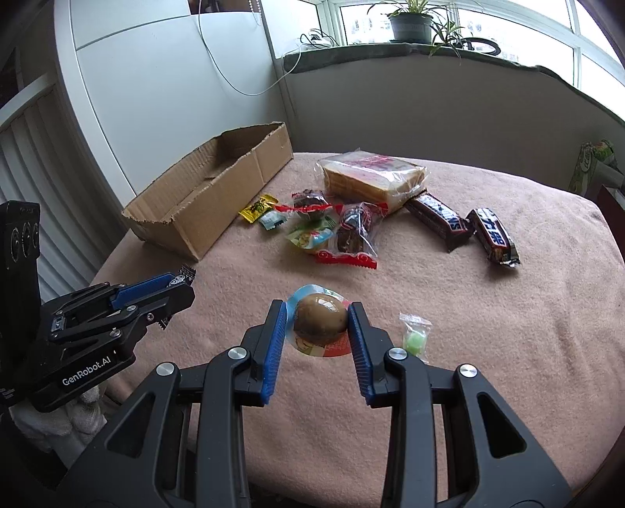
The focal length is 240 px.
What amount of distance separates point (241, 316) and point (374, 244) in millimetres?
141

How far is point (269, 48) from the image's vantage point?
0.613 metres

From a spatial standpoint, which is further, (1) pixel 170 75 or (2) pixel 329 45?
(2) pixel 329 45

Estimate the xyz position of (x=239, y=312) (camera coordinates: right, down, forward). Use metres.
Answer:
(-0.065, 0.057, 0.199)

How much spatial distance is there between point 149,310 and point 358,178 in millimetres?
230

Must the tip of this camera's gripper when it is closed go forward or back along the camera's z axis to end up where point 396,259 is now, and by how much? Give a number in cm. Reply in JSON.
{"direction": "forward", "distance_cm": 8.3}

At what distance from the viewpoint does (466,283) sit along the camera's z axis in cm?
17.8

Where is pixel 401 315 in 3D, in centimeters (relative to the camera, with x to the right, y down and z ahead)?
(6.5, 5.1, 16.6)

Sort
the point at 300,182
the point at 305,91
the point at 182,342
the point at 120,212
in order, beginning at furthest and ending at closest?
the point at 305,91 → the point at 120,212 → the point at 300,182 → the point at 182,342

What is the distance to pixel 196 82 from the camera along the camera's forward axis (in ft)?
1.406

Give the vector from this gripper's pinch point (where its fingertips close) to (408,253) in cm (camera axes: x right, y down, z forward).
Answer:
(8.7, -3.1, 8.5)

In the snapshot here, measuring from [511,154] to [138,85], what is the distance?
3.377ft

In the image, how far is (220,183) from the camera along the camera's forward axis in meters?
0.252

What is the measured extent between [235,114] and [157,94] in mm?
261

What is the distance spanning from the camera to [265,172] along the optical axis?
1.085 ft

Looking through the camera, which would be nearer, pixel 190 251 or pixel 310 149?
pixel 190 251

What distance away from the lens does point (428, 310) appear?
0.169 metres

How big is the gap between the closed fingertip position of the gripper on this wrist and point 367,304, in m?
0.069

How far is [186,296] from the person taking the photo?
0.149 meters

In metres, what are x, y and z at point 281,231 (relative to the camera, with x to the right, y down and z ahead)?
(-0.037, -0.018, 0.269)

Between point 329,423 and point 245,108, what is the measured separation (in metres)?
0.750

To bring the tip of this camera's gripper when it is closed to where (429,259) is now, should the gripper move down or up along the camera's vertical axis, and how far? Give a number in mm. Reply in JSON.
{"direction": "up", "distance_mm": 25}

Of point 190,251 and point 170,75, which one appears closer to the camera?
point 190,251

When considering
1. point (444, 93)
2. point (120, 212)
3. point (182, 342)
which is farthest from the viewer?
point (444, 93)

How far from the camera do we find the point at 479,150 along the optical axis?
0.600 m

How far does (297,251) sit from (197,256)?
0.374 ft

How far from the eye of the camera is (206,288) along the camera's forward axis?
224 mm
